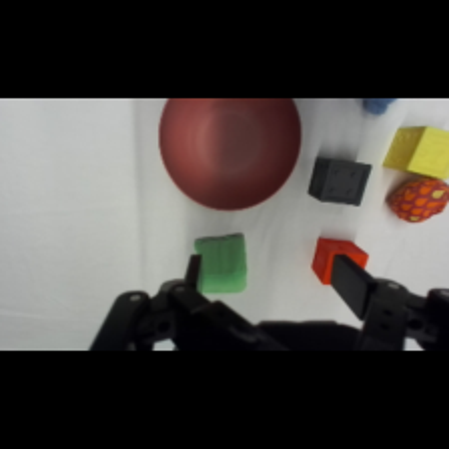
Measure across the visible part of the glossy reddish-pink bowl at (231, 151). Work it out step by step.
Physical span ≈ 17.4 cm
Edges: (161, 154), (297, 154)
Span in pixels = 297 - 161 = 136 px
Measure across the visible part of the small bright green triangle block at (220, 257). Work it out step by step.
Physical span ≈ 8.5 cm
Edges: (219, 236), (223, 290)
Span in pixels = √((223 - 219)² + (290 - 236)²) = 54 px
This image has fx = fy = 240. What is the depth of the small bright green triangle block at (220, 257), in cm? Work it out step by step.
Depth = focal length · physical span / span in pixels = 240 · 8.5 / 54 = 37.8 cm
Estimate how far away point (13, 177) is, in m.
0.37
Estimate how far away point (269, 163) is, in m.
0.35
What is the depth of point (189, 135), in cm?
34.4
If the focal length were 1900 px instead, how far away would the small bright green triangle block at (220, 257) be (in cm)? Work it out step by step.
Depth = focal length · physical span / span in pixels = 1900 · 8.5 / 54 = 299.1 cm
